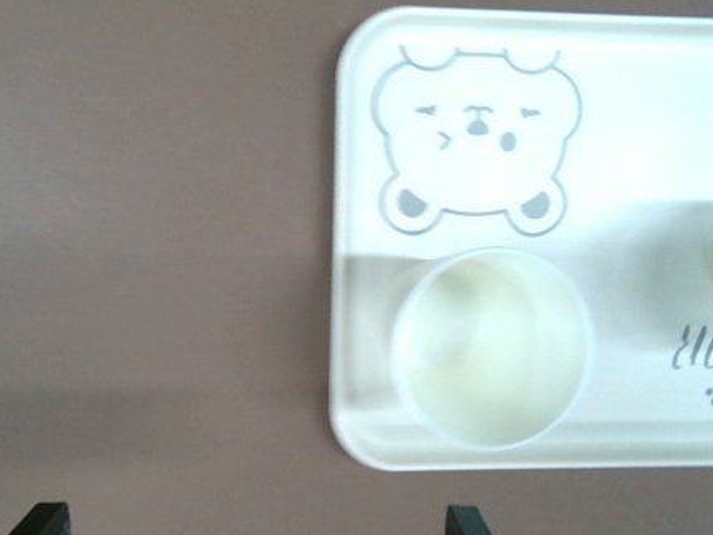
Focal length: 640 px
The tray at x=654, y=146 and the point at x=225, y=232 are 0.214 metres apart.
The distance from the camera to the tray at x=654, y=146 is 0.329 metres.
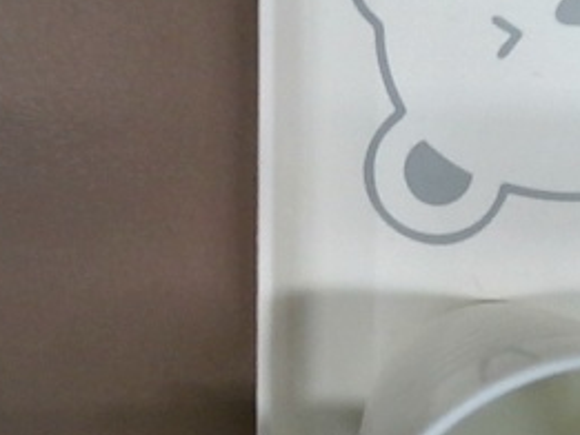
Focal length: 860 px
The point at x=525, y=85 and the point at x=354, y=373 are 0.074 metres apart.
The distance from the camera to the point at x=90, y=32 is 0.189 metres.
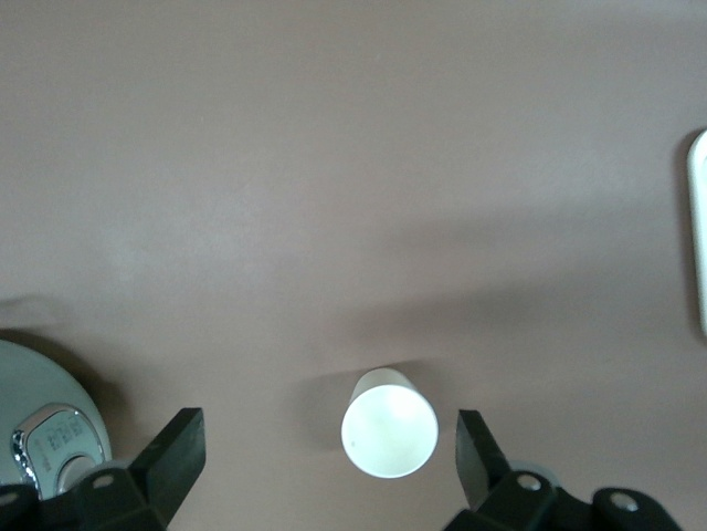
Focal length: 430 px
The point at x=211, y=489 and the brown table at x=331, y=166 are 0.343 metres apart.
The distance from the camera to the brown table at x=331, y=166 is 0.407 metres.
